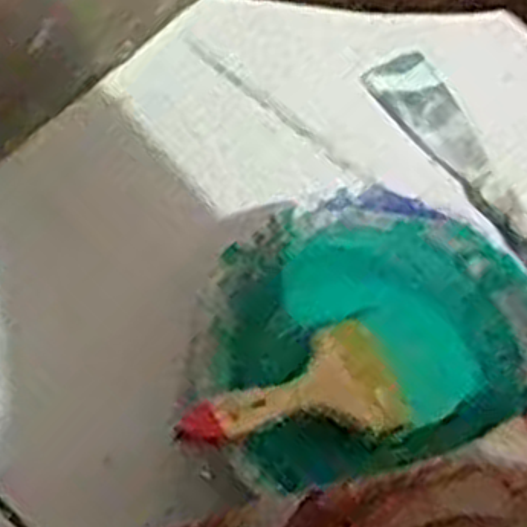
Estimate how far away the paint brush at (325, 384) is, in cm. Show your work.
Edge pixels: (176, 423), (409, 409)
True size parallel to the image plane ~ 12.6 cm
Size in the image = sqrt((409 - 176)**2 + (423 - 409)**2) = 233 px
Focal length ~ 1140 px
Distance from the camera = focal length * true size / size in the image = 1140 * 12.6 / 233 = 61.6 cm
